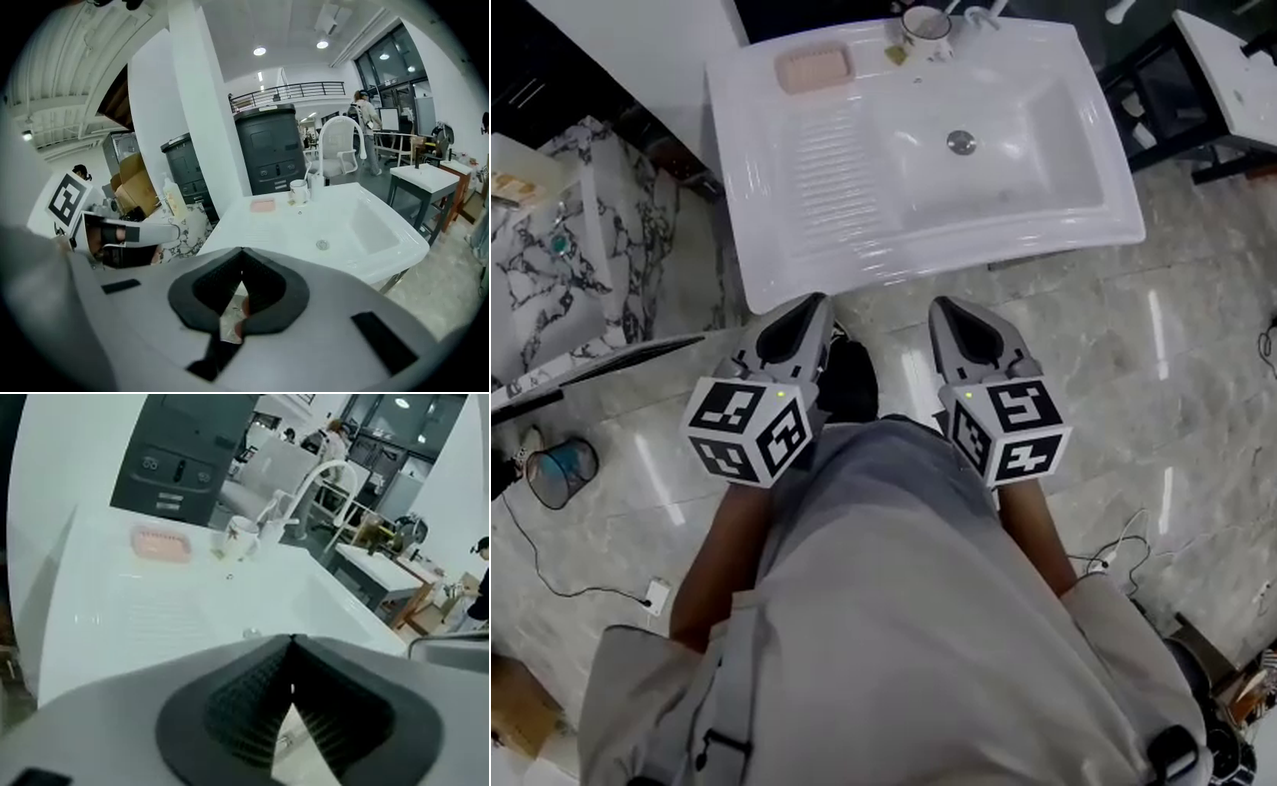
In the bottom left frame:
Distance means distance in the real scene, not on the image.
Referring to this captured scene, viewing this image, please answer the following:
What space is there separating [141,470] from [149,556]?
423mm

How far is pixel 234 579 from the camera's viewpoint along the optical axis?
563mm

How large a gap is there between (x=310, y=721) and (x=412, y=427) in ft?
21.620

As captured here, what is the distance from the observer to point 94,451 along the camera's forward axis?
376 mm

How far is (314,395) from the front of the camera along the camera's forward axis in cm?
531.0

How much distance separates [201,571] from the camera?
0.523 metres

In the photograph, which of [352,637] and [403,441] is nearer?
[352,637]

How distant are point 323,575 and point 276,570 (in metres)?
0.180

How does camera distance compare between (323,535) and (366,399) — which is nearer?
(323,535)

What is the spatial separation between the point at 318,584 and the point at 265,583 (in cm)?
18.9

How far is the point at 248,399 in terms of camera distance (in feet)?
2.352

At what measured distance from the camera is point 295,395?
510.3 cm

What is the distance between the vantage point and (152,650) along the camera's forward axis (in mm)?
313

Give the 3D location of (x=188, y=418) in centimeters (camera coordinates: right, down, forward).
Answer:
(-20.8, -55.1, 65.1)

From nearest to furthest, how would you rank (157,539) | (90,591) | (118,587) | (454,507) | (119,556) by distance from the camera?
(90,591) → (118,587) → (119,556) → (157,539) → (454,507)

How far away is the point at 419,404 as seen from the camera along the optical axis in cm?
352.7

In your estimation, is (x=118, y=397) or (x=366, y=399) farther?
(x=366, y=399)

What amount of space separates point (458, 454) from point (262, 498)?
491.8cm

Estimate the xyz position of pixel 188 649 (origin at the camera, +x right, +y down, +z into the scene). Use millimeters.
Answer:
(-79, 84, 348)

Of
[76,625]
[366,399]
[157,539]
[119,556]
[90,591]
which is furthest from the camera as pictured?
[366,399]

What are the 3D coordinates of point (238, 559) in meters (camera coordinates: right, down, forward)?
(-0.015, -0.077, 0.608)

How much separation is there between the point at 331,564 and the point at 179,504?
3.092 ft

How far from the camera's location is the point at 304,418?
18.392 feet
